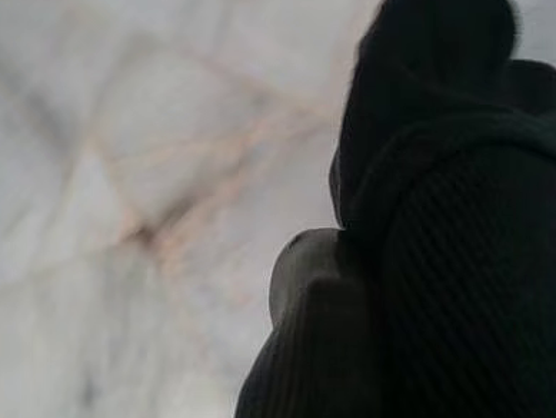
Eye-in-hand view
### Where along the depth axis is pixel (183, 266), counting from the camera, in cm? A rough figure will do.
71 cm

### What's the range from the camera to pixel (33, 9), in cm? A rough figure will do.
82 cm

### Work out how far pixel (432, 199) is from pixel (225, 332). Report lengths in cm. A rough figure will do.
65 cm

### From the camera, how far is pixel (435, 149), in cm? A rough figure will do.
7 cm

### distance from pixel (359, 352) to pixel (33, 9), in cm? A rough figure will do.
88 cm

